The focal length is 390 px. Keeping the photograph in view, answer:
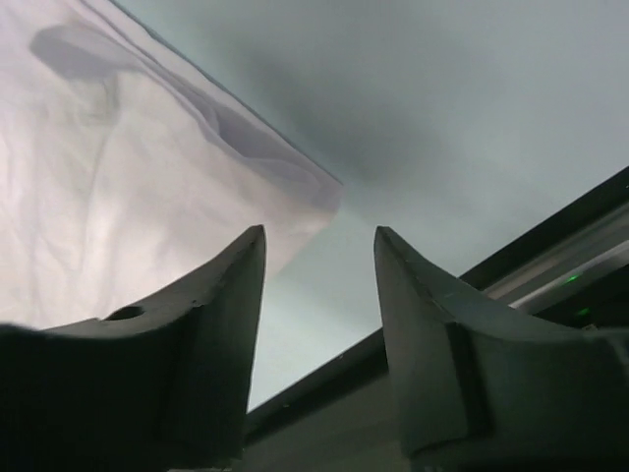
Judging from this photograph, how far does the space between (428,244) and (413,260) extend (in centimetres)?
6.9

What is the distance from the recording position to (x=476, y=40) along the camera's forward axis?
12.8 centimetres

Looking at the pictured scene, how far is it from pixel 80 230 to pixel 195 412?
0.585 feet

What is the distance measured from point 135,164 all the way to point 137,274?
7.3cm

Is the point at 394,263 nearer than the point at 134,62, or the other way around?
the point at 394,263

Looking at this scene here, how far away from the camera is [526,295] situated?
172 mm

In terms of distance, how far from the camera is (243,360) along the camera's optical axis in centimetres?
11.2

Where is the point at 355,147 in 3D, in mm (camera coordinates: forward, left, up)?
(157, -15, 37)

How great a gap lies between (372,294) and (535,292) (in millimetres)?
74

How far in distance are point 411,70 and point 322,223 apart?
2.97 inches

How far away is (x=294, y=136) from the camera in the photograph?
159mm

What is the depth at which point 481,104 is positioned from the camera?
138 millimetres

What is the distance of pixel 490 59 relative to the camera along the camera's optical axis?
0.425 feet

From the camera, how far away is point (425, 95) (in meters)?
0.140

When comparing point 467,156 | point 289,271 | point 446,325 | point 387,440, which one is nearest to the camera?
point 446,325

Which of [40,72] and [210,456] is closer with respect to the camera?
[210,456]

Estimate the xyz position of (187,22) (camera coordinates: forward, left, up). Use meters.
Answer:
(0.143, 0.050, 0.081)

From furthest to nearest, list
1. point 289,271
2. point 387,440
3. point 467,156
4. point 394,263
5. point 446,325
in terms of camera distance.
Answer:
point 387,440, point 289,271, point 467,156, point 394,263, point 446,325

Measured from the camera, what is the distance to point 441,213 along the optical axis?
0.165 m

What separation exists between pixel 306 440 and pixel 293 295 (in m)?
0.145

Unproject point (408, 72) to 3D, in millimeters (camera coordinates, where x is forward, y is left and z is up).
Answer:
(137, -32, 60)

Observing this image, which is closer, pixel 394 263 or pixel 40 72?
pixel 394 263

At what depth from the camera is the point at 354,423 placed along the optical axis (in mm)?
261
